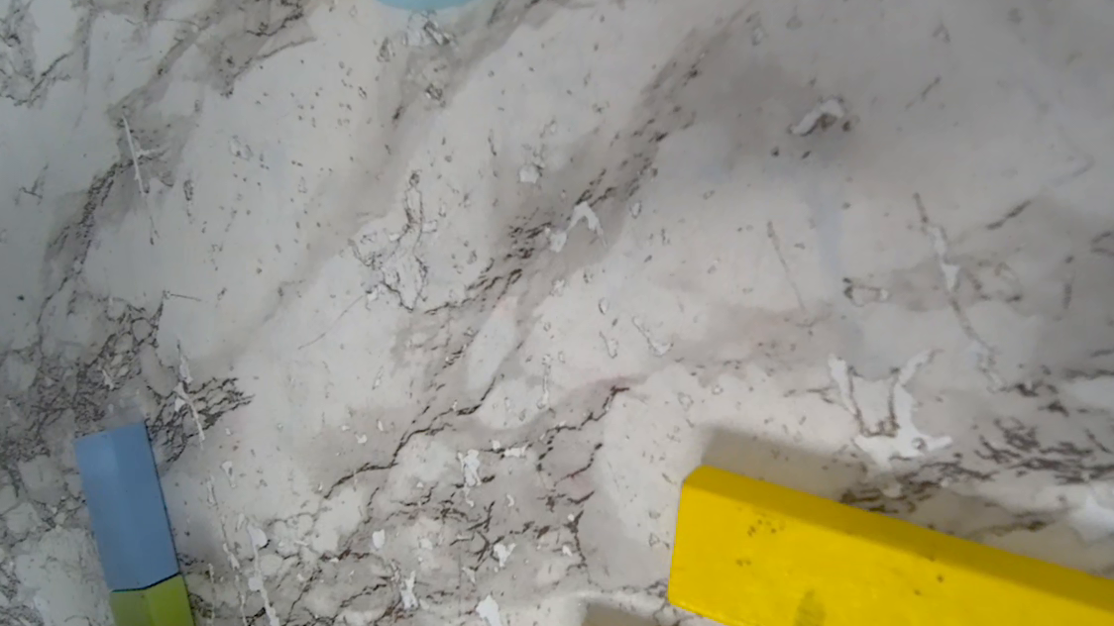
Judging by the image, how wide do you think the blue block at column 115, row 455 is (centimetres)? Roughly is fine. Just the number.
3
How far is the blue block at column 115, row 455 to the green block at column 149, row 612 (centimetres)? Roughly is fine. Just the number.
6
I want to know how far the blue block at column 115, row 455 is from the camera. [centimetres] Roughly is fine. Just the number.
26
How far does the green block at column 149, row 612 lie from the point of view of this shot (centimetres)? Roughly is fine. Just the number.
26
